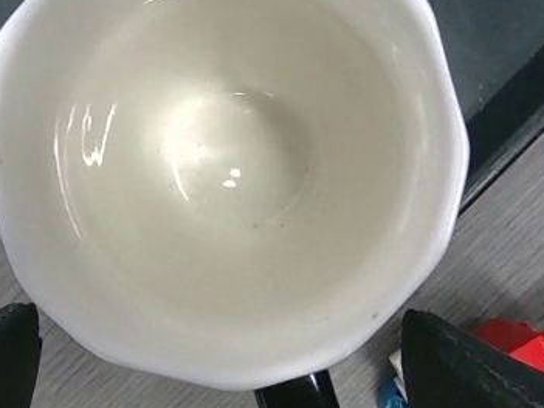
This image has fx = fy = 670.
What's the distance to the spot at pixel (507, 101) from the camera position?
Close to 21.9 centimetres.
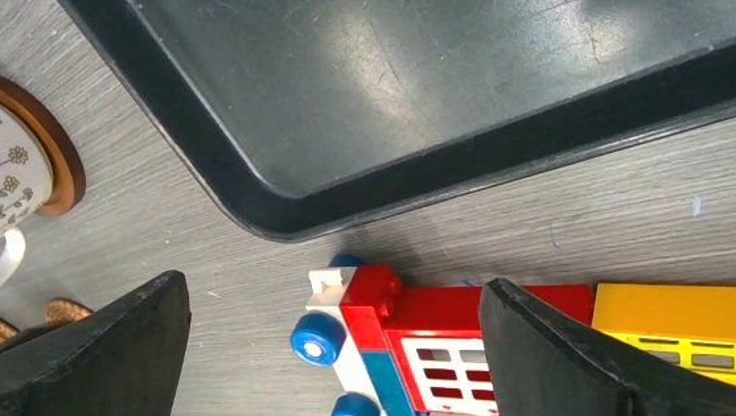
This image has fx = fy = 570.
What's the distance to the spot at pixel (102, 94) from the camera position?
Close to 32.9 centimetres.
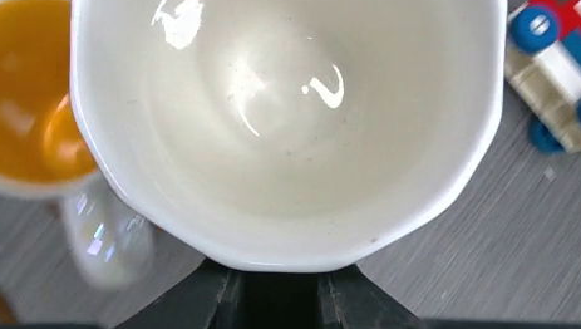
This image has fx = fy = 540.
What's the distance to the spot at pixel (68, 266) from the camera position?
Close to 33.1 centimetres.
